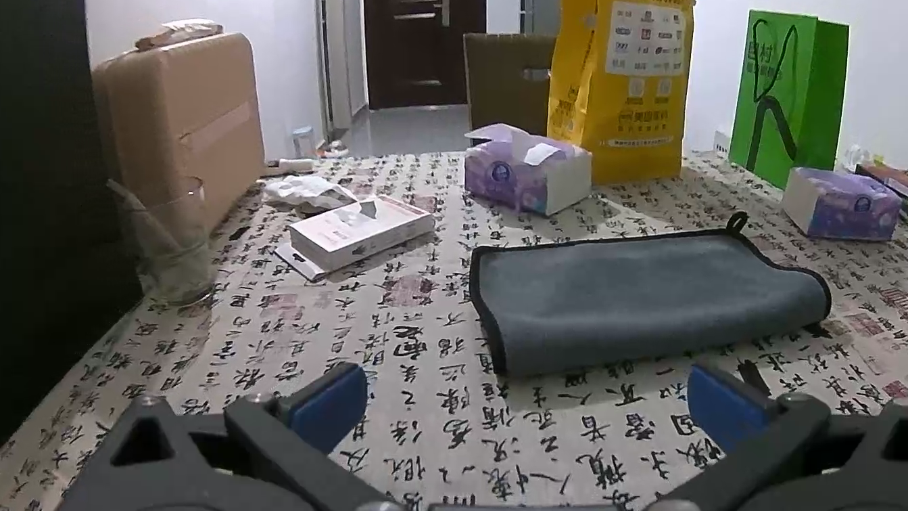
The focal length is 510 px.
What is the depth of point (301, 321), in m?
0.387
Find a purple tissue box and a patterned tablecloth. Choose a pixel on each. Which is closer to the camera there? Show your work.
Purple tissue box: pixel (529, 175), depth ~ 57.3 cm
Patterned tablecloth: pixel (397, 334), depth ~ 38.0 cm
Depths: 38.0 < 57.3
Closer to the camera: patterned tablecloth
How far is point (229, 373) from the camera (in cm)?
32.2
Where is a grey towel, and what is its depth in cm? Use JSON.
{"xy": [640, 294], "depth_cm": 40.2}
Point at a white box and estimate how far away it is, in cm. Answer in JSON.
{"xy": [360, 233], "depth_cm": 49.1}
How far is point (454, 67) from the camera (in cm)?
451.6
